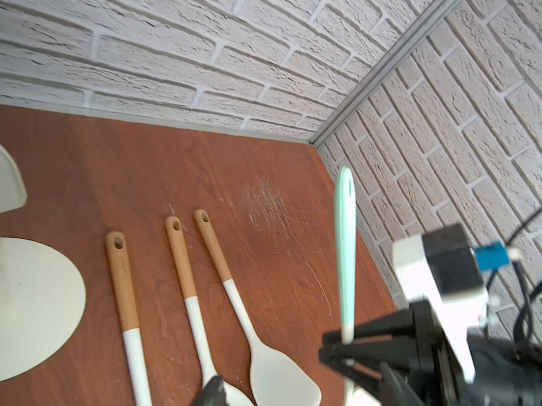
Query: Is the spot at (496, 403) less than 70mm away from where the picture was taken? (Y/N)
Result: N
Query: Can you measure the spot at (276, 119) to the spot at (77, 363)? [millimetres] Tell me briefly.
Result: 600mm
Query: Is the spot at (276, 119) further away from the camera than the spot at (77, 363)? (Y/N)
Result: Y
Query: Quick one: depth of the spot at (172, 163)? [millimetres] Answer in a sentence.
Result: That's 522mm.
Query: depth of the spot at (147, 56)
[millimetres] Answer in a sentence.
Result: It's 478mm away.
